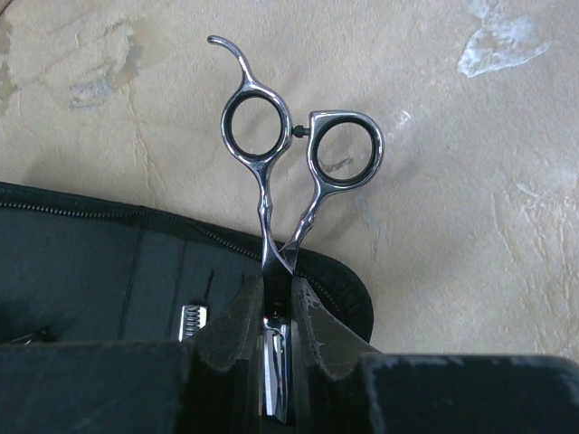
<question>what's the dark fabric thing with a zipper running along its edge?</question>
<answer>a zippered case</answer>
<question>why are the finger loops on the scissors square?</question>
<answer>they aren't square, the finger loops are round.</answer>
<question>What is the depth value of the scissors seen at <262, 190>?</question>
<answer>13.9 cm</answer>
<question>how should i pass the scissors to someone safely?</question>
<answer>blades closed, handles toward them</answer>
